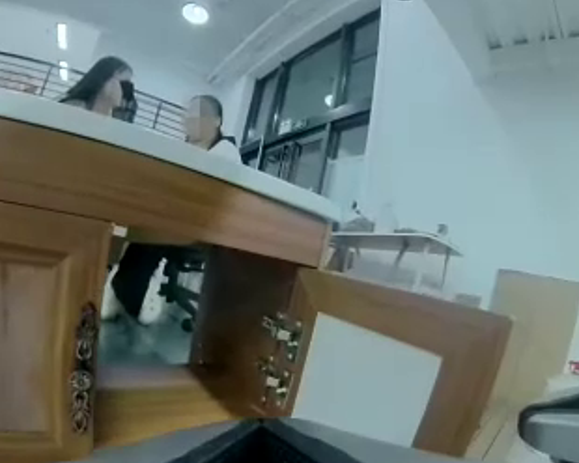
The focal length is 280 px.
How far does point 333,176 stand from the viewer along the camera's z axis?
3.87 m

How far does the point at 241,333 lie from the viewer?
19.65 inches

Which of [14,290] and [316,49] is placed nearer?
[14,290]

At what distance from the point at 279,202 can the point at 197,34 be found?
6.77m

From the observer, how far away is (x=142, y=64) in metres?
5.32

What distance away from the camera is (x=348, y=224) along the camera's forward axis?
219.4cm

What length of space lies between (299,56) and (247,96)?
143.0cm

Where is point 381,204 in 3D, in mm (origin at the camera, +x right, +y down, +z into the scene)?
(924, -282, 2809)

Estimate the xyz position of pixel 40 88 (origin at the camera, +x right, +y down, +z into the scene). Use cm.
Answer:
(-471.1, -304.4, 408.1)

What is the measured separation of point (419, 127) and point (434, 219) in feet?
3.13

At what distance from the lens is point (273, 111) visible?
17.247 ft

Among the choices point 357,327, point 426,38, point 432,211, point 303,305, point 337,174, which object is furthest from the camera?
point 337,174

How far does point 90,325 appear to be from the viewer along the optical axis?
0.712 feet

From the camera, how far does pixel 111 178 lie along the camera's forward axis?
23.6cm

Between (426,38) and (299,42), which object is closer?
(426,38)

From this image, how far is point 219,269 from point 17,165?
0.47 m

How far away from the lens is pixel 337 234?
224.3cm

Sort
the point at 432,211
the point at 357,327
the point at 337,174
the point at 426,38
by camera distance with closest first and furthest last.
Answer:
the point at 357,327, the point at 432,211, the point at 426,38, the point at 337,174

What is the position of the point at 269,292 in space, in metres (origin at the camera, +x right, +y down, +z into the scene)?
(-0.032, 0.101, 0.461)

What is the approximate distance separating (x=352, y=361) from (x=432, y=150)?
2695mm

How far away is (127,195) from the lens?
0.812ft

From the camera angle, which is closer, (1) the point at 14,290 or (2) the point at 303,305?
(1) the point at 14,290

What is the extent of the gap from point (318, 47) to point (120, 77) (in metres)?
4.61
